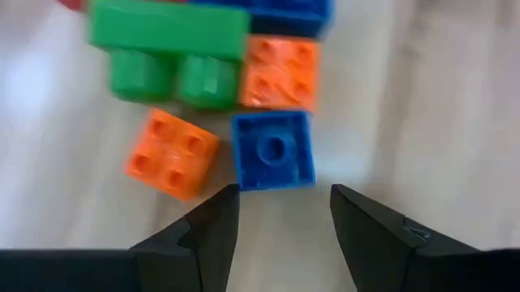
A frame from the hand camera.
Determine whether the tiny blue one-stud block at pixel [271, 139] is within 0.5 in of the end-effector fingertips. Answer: No
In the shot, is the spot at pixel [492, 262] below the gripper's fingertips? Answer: Yes
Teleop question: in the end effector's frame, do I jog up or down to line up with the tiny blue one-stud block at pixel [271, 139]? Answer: Up
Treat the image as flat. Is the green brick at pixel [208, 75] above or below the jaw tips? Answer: Above
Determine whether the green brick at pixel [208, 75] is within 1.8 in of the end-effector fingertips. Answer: No
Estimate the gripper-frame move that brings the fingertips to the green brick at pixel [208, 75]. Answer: Left by 1.3 in, then up by 1.8 in, then forward by 0.6 in
